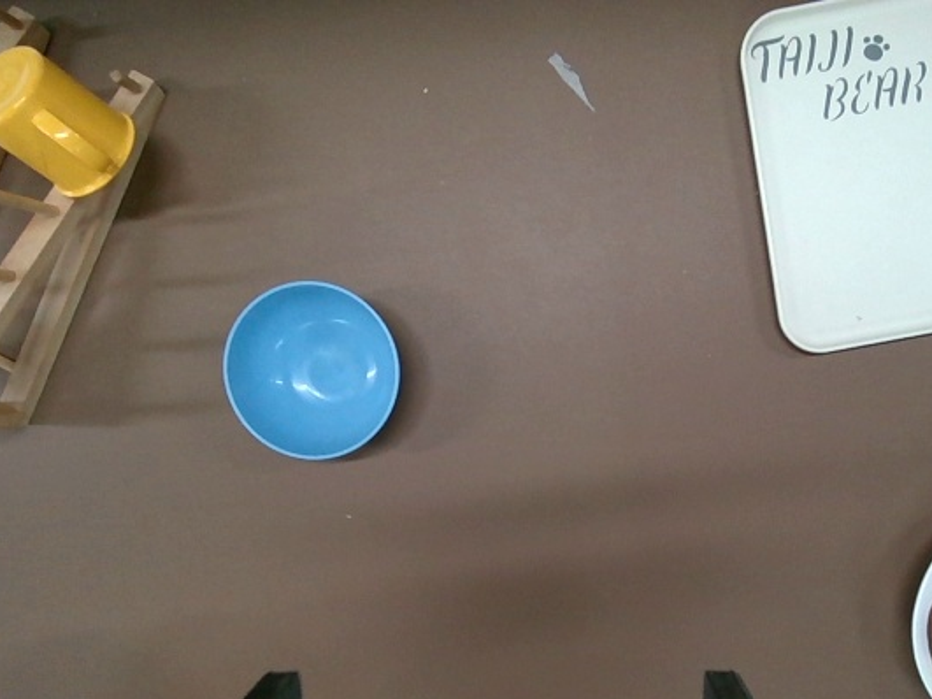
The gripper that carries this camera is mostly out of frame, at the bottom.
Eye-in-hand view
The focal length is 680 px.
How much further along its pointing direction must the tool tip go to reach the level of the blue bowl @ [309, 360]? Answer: 15.6 in
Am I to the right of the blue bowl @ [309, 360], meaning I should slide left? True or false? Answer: True
